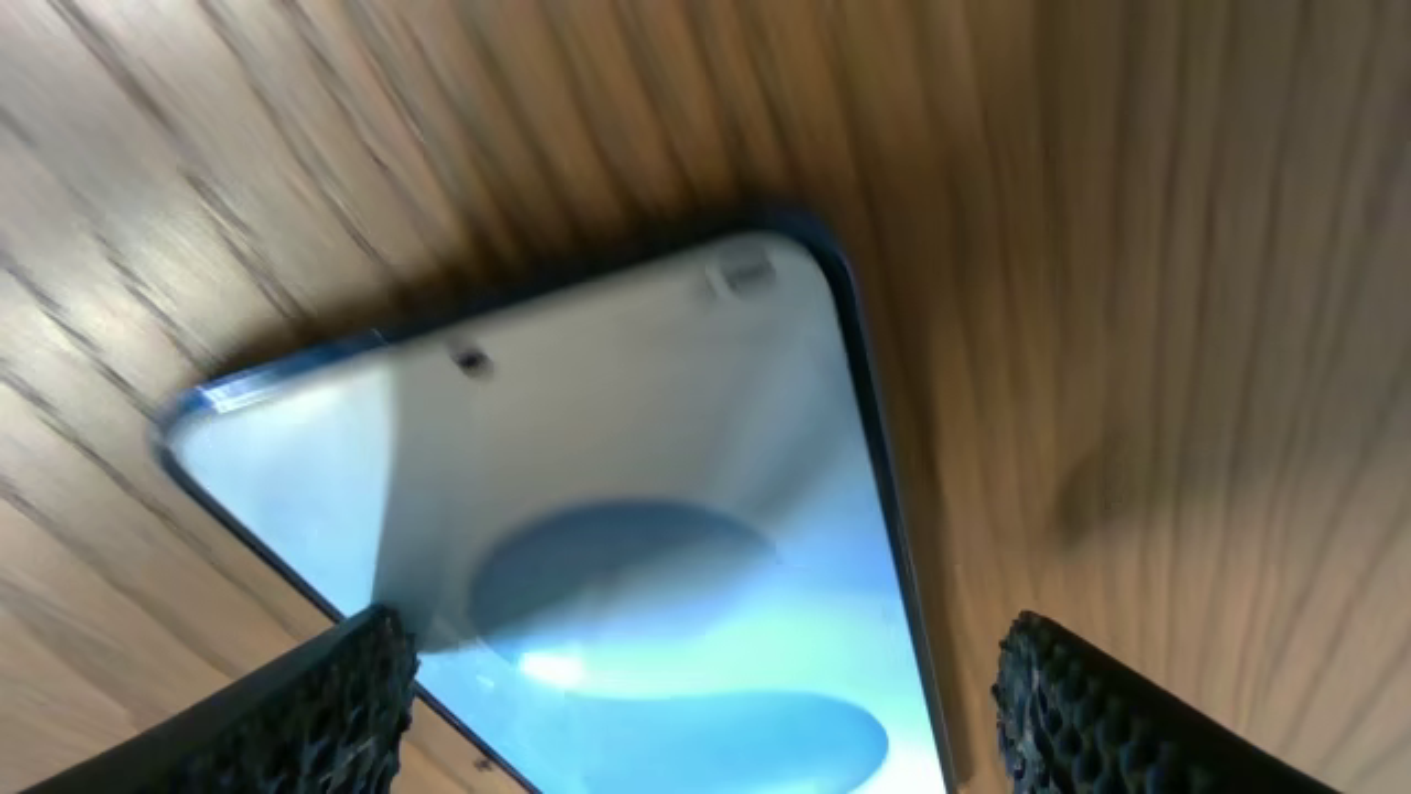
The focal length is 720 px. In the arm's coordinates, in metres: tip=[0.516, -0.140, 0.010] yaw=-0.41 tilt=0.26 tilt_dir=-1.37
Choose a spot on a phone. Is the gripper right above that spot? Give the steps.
Phone: at (576, 470)
Where the gripper would land: (695, 599)
Offset right in the picture: about -0.014 m
Offset up in the picture: about 0.025 m
Picture right, in the arm's axes = (cos(yaw), sin(yaw)) = (cos(-0.41), sin(-0.41)) = (0.917, -0.399)
Picture up, in the arm's axes = (-sin(yaw), cos(yaw)) = (0.399, 0.917)
Move = offset right * picture right + offset up * picture up = -0.014 * (0.917, -0.399) + 0.025 * (0.399, 0.917) = (-0.003, 0.029) m
Target = tip + move = (0.516, -0.140) + (-0.003, 0.029) = (0.513, -0.111) m
Length of the move = sqrt((-0.003)^2 + 0.029^2) = 0.029 m
Lined up (within 0.02 m)? 0.029 >= 0.02, so no
